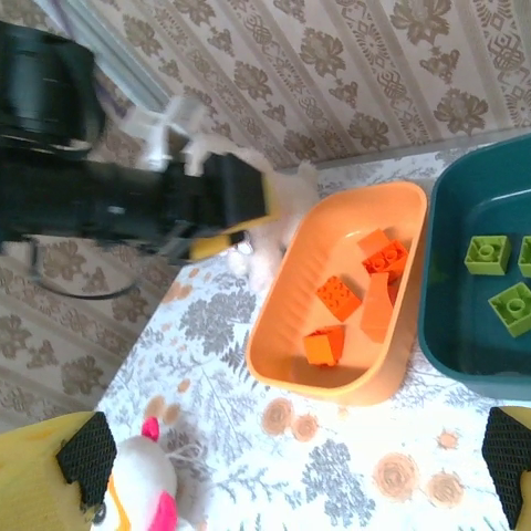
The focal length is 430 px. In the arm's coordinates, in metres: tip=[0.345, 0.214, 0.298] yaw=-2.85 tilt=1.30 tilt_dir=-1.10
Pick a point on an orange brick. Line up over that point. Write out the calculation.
Orange brick: at (333, 293)
Going straight down, the gripper lands: below the picture
Error right in the picture ≈ -0.110 m
Error up in the picture ≈ 0.287 m
Picture right, in the arm's axes = (cos(yaw), sin(yaw)) = (cos(-2.85), sin(-2.85)) = (-0.958, -0.287)
Picture up, in the arm's axes = (-sin(yaw), cos(yaw)) = (0.287, -0.958)
Move = error right × picture right + error up × picture up = -0.110 × (-0.958, -0.287) + 0.287 × (0.287, -0.958) = (0.188, -0.243) m
Target = tip + move = (0.345, 0.214) + (0.188, -0.243) = (0.533, -0.029) m
Length of the move = √(0.188² + (-0.243)²) = 0.307 m
Already lined up (within 0.02 m)? 0.307 ≥ 0.02, so no
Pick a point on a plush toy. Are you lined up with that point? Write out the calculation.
Plush toy: at (139, 500)
Going straight down, the gripper lands: below the picture
Error right in the picture ≈ -0.323 m
Error up in the picture ≈ 0.102 m
Picture right, in the arm's axes = (cos(yaw), sin(yaw)) = (cos(-2.85), sin(-2.85)) = (-0.958, -0.287)
Picture up, in the arm's axes = (-sin(yaw), cos(yaw)) = (0.287, -0.958)
Move = error right × picture right + error up × picture up = -0.323 × (-0.958, -0.287) + 0.102 × (0.287, -0.958) = (0.339, -0.005) m
Target = tip + move = (0.345, 0.214) + (0.339, -0.005) = (0.684, 0.209) m
Length of the move = √(0.339² + (-0.005)²) = 0.339 m
Lined up (within 0.02 m)? 0.339 ≥ 0.02, so no
